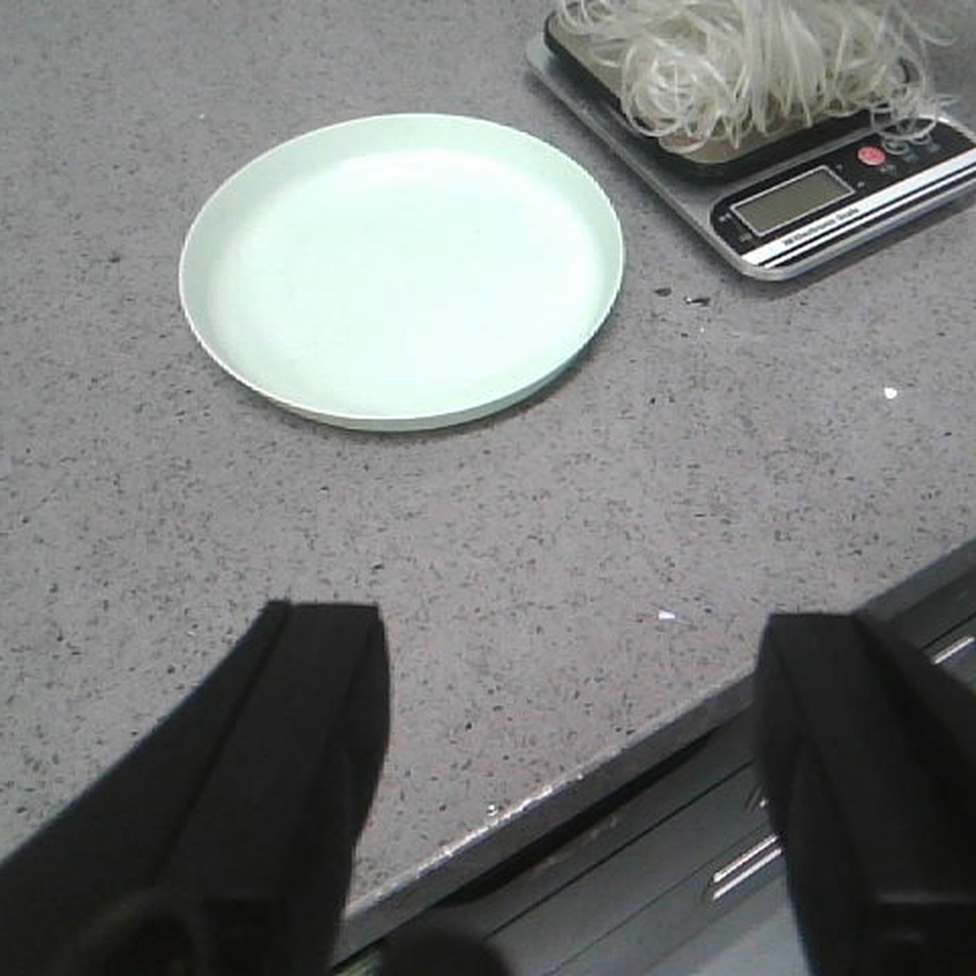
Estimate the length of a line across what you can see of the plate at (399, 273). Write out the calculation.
Real span ≈ 18.0 cm
Edges: (179, 272), (621, 272)
Span in the image = 621 − 179 = 442 px
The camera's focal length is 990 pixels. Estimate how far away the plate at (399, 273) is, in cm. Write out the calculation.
Distance = focal length × real span / span in the image = 990 × 18.0 / 442 = 40.3 cm
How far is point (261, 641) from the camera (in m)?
0.102
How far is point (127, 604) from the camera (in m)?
0.340
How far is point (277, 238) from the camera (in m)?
0.441
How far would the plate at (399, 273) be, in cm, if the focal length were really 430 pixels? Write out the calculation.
Distance = focal length × real span / span in the image = 430 × 18.0 / 442 = 17.5 cm
